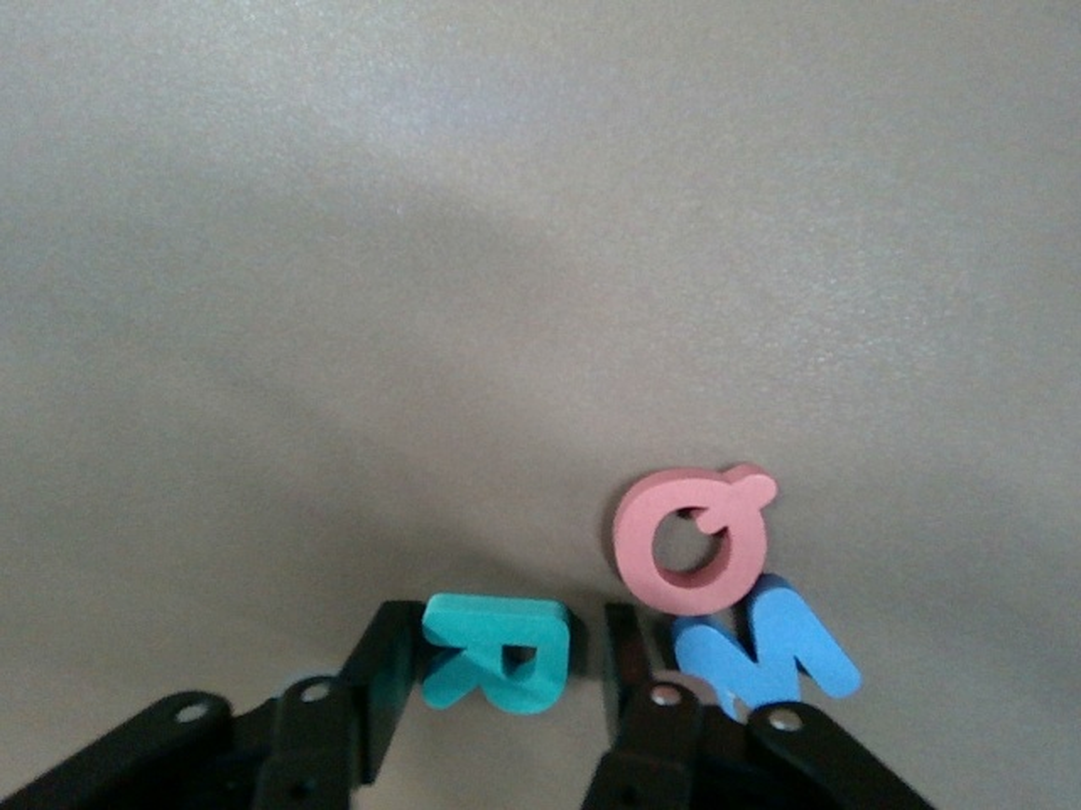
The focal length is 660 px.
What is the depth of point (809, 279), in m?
0.14
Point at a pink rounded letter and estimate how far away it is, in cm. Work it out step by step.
Location: (730, 498)
Edge pixels: (613, 540), (765, 540)
Span in pixels = 765 - 613 = 152 px
Real span ≈ 3.3 cm
Depth = focal length · real span / span in pixels = 660 · 3.3 / 152 = 14.3 cm
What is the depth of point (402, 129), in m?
0.14
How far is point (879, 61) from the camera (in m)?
0.13
